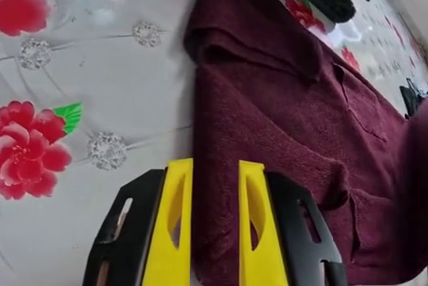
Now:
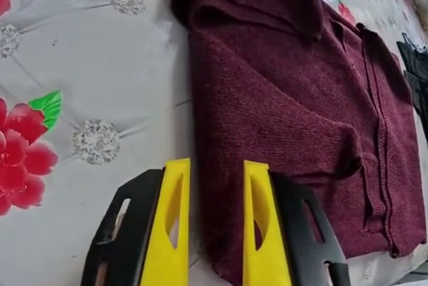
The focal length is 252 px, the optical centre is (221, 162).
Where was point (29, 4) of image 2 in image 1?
[62, 25]
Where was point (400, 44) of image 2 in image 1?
[403, 89]
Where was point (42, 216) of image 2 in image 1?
[51, 206]
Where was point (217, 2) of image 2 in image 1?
[224, 42]
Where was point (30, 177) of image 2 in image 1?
[46, 172]
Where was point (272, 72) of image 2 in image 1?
[269, 107]
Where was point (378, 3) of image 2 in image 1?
[384, 48]
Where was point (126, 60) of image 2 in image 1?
[140, 85]
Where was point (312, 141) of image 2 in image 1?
[302, 172]
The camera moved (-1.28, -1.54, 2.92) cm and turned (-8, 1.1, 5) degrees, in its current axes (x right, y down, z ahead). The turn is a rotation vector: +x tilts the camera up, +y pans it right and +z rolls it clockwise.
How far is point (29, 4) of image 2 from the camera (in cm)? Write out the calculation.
Same point in image 1: (62, 25)
Lens distortion: too large to triangulate
Depth by eye ≈ 16.4 cm
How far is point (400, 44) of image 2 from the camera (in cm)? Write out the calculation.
Same point in image 1: (403, 89)
Lens distortion: too large to triangulate
Depth by eye ≈ 80.1 cm
